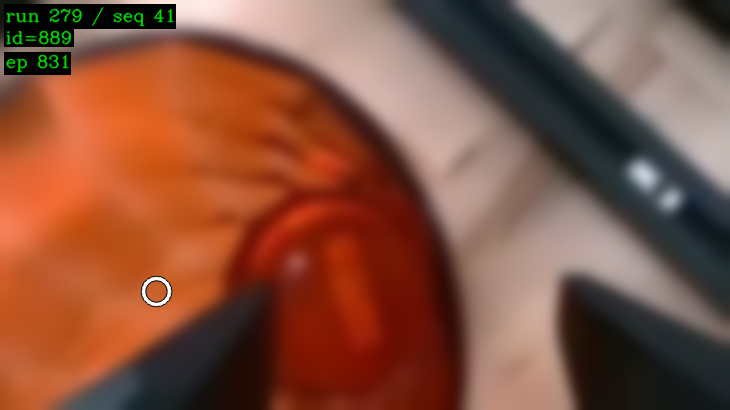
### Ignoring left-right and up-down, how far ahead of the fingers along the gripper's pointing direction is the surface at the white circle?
around 92 mm

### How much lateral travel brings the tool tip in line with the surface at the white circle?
left: 77 mm

